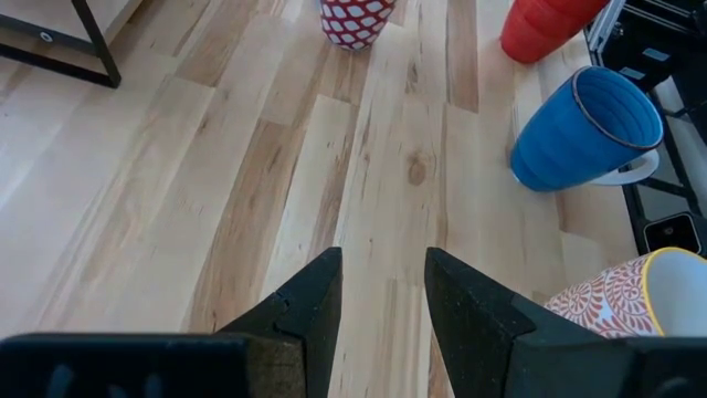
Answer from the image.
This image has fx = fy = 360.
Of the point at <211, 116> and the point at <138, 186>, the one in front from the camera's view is the point at <138, 186>.
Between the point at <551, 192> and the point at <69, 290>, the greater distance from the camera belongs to the point at <551, 192>.
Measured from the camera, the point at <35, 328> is 21.3 centimeters away.
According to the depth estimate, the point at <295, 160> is 31.1 centimeters from the camera.
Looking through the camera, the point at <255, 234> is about 27.3 centimeters away.
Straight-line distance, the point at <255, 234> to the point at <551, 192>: 30.3 centimeters.
